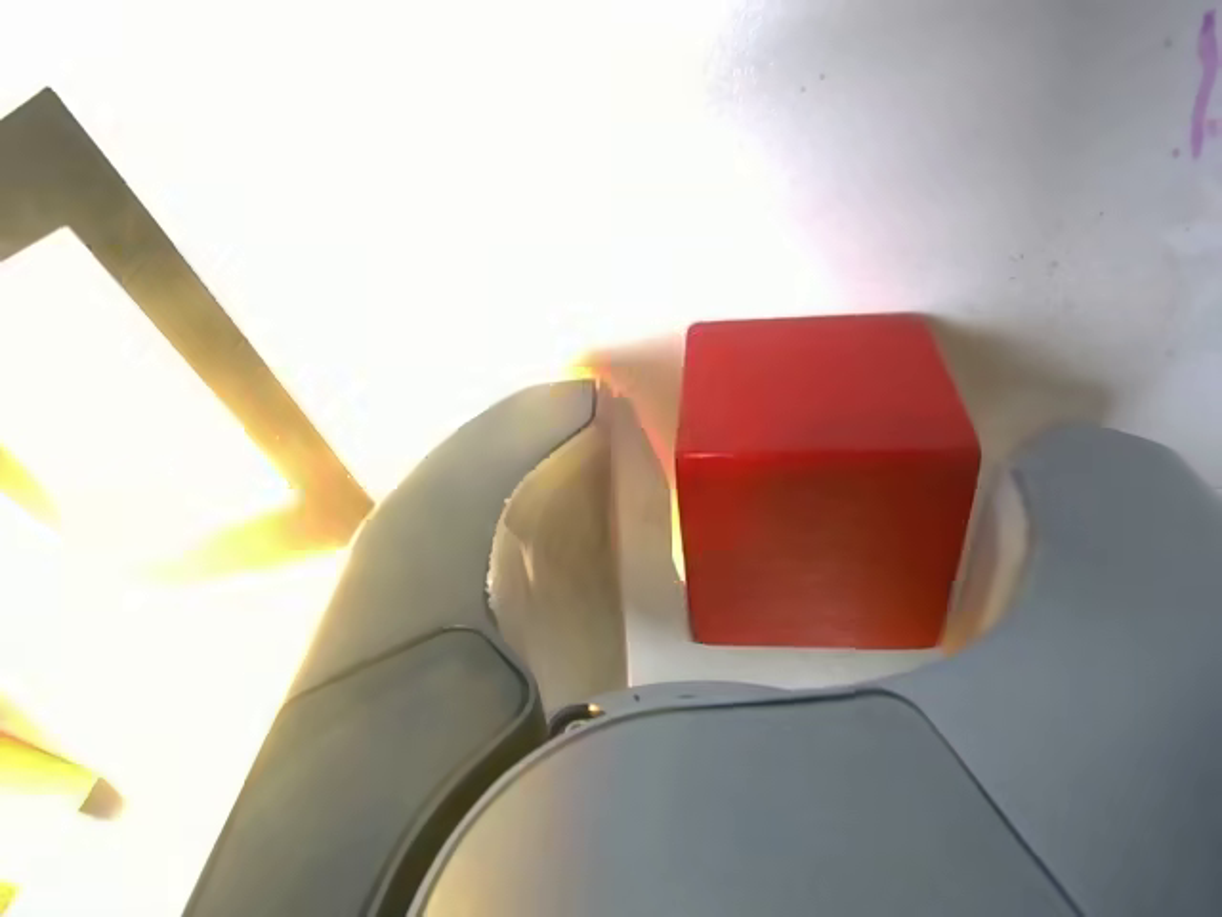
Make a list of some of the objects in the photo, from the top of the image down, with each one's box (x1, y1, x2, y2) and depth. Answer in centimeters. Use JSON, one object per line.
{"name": "brown square frame", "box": [0, 90, 370, 579], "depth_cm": 13.5}
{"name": "red cube", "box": [676, 315, 980, 650], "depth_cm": 10.0}

